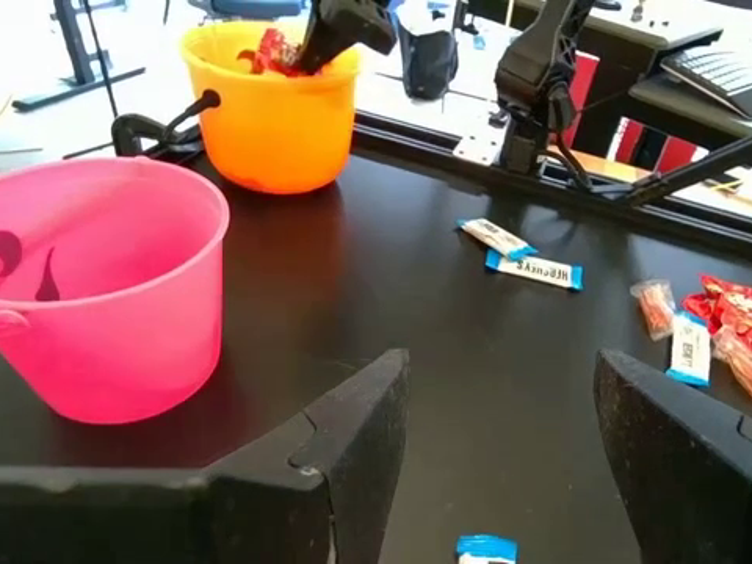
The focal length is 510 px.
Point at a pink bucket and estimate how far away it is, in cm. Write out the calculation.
Pixel: (79, 242)
Edges: (81, 160), (81, 420)
Size in the image = 420 − 160 = 260 px
Actual size ≈ 16.5 cm
Distance = focal length × actual size ÷ size in the image = 510 × 16.5 ÷ 260 = 32.4 cm
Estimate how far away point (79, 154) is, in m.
2.079
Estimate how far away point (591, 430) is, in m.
0.368
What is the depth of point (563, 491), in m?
0.326
